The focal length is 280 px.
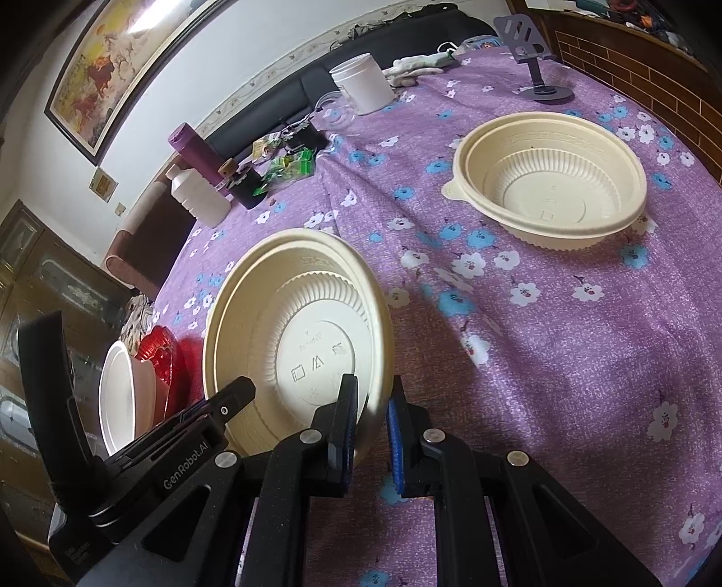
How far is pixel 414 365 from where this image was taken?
0.174 meters

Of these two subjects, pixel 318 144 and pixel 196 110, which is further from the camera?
pixel 196 110

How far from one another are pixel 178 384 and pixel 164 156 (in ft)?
7.222

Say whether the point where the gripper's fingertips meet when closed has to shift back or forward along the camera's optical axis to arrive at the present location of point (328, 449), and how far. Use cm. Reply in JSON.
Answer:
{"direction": "back", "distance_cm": 5.2}

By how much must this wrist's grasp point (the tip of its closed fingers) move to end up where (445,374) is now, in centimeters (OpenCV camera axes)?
(4.6, 0.3, 3.3)

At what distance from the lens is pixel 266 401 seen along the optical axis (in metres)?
0.184

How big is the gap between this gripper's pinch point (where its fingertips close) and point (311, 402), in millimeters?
63

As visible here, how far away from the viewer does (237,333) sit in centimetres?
18.6

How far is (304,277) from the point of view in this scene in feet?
0.586

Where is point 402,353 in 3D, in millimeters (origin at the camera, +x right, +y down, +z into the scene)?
(23, 29, 182)

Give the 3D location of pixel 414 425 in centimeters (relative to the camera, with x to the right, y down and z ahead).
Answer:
(1.5, 3.8, 8.7)

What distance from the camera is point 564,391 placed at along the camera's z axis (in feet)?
0.387

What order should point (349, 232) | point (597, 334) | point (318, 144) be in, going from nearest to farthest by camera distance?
point (597, 334)
point (349, 232)
point (318, 144)

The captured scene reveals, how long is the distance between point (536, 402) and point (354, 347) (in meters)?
0.107

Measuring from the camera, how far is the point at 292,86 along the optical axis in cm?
109.7

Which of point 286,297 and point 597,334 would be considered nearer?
point 597,334

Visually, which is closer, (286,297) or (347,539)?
(347,539)

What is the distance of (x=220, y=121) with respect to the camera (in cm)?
134.5

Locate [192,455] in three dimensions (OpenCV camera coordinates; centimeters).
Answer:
(-7.3, 6.0, 8.6)

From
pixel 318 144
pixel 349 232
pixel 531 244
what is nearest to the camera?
pixel 531 244

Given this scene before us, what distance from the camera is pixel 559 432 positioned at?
10.7cm

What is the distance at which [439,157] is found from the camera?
26.2 centimetres

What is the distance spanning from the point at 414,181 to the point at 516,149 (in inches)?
4.38

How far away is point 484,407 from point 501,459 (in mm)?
73

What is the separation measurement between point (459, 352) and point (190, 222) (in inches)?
71.04

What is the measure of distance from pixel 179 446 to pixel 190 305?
0.361 meters

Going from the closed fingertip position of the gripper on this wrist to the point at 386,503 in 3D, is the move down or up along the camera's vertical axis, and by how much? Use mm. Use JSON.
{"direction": "down", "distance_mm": 78}
